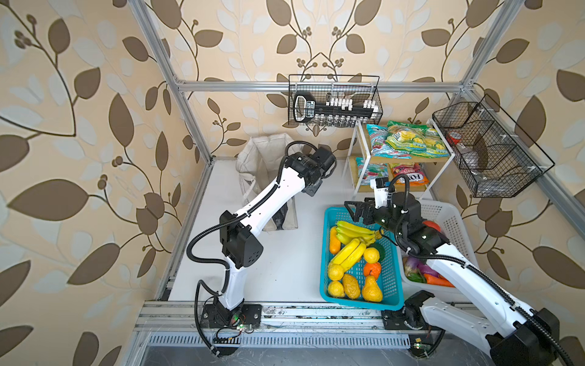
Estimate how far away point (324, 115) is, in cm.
87.1
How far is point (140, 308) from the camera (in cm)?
77.4
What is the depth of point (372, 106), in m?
0.84
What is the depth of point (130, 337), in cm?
72.2
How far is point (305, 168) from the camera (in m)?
0.56
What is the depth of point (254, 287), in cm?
92.5
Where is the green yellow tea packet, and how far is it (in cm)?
(402, 136), 75.7 cm
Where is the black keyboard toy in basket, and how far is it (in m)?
(336, 110), 0.845 m
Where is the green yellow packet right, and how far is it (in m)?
(435, 146), 0.762 m
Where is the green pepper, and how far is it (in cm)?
(416, 276), 77.5 cm
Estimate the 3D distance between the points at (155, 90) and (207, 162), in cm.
47.9
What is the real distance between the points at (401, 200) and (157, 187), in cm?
85.4
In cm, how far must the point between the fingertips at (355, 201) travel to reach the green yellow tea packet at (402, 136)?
26.8
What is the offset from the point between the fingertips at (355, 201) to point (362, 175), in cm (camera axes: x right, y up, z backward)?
3.4, 9.1, -4.0
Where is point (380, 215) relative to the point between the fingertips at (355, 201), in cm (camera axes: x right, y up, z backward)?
4.4, -3.2, 11.2
